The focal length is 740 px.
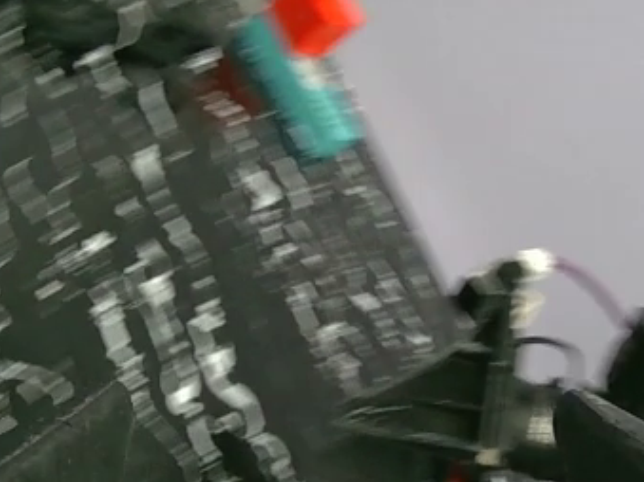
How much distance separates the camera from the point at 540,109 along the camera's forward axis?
82.5 centimetres

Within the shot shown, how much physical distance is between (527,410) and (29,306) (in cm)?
28.5

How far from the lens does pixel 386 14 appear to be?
3.078ft

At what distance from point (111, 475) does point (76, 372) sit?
0.931 feet

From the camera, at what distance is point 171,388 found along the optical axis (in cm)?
44.9

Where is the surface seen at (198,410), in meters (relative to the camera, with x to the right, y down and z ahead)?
(-0.076, 0.106, 0.454)

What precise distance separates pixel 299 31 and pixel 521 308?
1.431 ft

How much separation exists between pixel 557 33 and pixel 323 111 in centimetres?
27.9

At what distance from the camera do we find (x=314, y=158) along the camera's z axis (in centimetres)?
75.0

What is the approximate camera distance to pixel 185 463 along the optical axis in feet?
1.39

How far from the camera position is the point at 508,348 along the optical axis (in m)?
0.40

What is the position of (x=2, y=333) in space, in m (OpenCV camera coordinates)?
(-0.164, 0.048, 0.384)

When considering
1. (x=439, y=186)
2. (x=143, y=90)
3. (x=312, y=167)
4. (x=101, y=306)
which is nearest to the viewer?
(x=101, y=306)

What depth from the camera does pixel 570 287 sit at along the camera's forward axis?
2.605 feet

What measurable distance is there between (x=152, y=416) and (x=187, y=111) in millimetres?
289

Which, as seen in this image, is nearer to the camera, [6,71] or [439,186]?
[6,71]

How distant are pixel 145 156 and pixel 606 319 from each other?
1.656 ft

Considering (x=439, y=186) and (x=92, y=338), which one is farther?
(x=439, y=186)

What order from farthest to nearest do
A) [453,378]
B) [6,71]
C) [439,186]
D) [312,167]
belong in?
[439,186], [312,167], [6,71], [453,378]

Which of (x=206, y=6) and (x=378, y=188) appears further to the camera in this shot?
(x=378, y=188)

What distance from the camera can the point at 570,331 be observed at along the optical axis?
0.79 metres

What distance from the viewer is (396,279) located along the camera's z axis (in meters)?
0.74

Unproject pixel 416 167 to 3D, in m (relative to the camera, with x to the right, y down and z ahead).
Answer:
(0.115, -0.086, 0.904)
